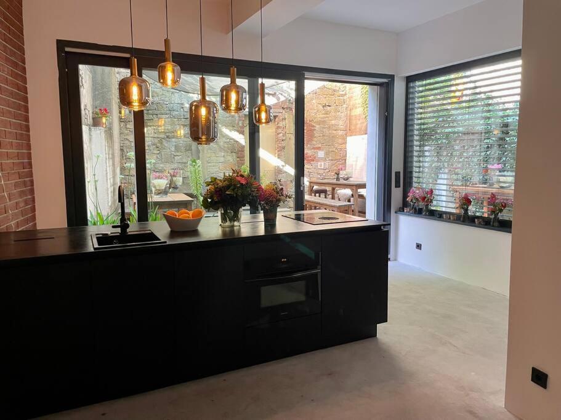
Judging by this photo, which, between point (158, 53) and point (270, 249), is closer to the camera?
point (270, 249)

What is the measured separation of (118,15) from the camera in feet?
12.2

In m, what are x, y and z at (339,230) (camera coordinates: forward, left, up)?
(3.02, -0.44, -0.15)

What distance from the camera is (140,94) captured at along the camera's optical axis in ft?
7.62

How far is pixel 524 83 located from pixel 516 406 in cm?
173

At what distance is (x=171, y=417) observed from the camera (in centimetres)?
225

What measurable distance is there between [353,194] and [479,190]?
3346mm

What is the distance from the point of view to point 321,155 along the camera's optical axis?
33.8 feet

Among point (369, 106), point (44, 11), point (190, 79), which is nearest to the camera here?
point (44, 11)

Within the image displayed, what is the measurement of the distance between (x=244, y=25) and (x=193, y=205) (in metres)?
1.89

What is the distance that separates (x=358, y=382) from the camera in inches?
102

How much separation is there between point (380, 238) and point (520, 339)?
120 cm

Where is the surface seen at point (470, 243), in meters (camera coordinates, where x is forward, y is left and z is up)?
(4.54, -2.11, -0.37)

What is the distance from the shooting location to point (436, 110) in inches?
198

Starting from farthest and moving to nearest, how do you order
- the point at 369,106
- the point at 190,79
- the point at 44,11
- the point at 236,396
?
the point at 369,106, the point at 190,79, the point at 44,11, the point at 236,396

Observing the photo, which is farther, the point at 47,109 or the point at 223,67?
the point at 223,67

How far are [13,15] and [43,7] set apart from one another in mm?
357

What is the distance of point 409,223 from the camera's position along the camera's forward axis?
17.7 feet

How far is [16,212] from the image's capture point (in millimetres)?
3141

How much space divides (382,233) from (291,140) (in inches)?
77.9

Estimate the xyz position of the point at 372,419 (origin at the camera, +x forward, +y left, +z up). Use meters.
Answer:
(2.23, -0.50, -1.14)

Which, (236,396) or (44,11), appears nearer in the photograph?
(236,396)

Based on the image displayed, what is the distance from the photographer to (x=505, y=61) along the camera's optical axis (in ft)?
13.6
